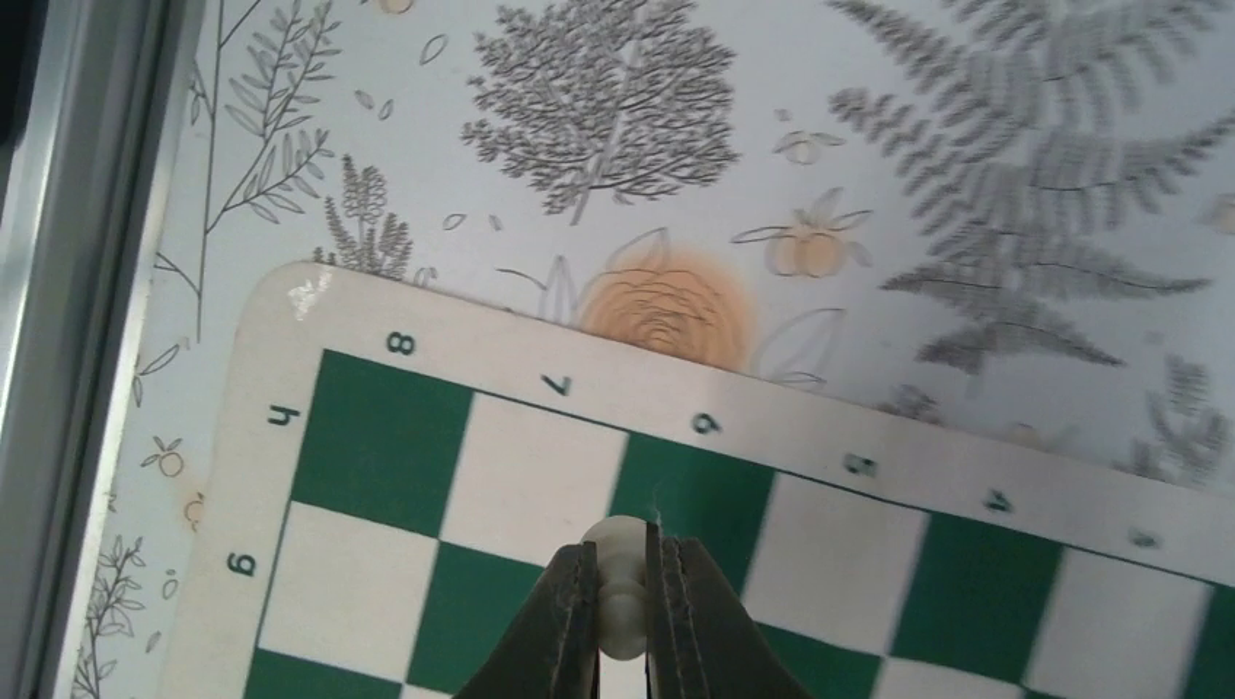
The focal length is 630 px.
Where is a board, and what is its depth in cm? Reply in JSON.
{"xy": [380, 437], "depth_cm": 14.7}
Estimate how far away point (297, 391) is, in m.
0.146
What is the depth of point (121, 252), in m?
0.147
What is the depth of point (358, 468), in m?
0.147
